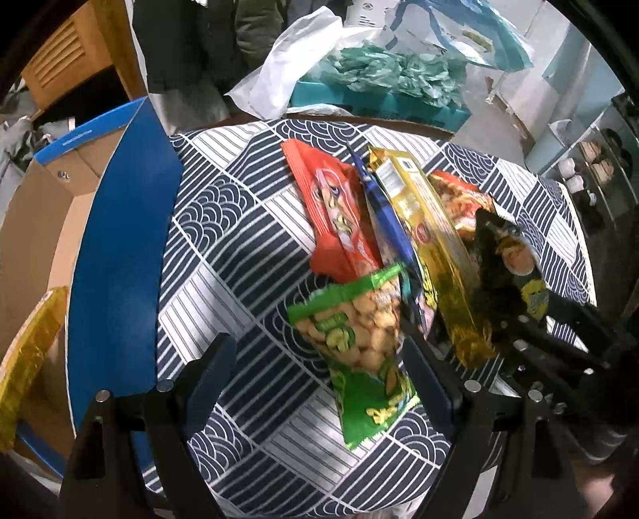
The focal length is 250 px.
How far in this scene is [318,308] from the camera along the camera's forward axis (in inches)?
5.45

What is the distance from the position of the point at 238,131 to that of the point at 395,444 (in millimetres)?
355

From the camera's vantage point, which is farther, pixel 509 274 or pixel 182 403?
pixel 509 274

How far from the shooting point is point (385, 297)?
0.492ft

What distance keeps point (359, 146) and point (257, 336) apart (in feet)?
0.72

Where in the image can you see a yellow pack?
[28, 359]

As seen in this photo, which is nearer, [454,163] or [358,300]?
[358,300]

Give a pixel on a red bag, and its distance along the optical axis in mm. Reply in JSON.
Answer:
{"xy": [336, 216], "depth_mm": 165}

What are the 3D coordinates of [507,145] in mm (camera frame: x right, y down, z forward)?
(1010, -661, 884)

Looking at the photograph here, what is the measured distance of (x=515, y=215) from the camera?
26.1cm

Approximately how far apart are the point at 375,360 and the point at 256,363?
0.304ft

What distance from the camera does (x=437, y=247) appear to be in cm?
17.7

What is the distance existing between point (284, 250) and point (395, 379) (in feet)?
0.43

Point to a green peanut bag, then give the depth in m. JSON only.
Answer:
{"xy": [360, 335], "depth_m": 0.132}

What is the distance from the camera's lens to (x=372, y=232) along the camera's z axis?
174 mm

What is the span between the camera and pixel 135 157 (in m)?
0.14

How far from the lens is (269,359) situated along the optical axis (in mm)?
175

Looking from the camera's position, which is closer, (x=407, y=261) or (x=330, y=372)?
(x=407, y=261)

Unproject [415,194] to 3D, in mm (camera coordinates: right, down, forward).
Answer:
(82, -62, 187)

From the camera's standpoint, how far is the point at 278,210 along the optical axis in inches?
8.38
